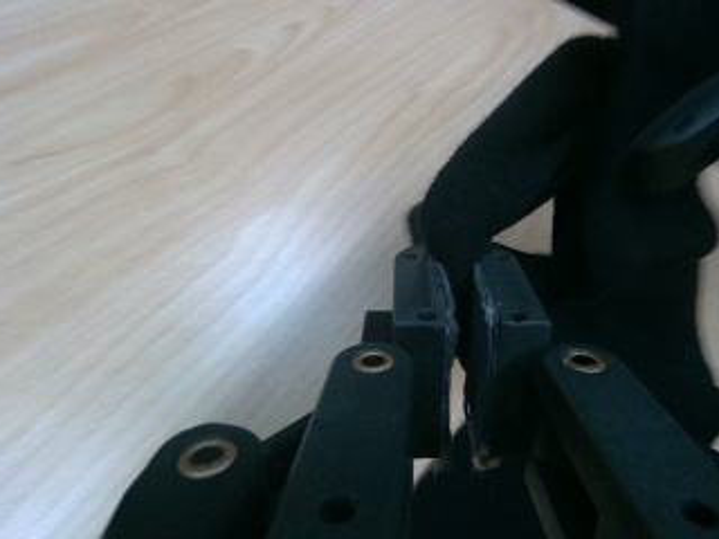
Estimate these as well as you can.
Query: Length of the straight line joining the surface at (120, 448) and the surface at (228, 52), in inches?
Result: 9.0
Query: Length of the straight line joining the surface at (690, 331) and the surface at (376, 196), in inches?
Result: 6.6
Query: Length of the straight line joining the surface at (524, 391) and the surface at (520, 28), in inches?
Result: 15.3
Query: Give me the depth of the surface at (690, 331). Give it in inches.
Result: 8.7
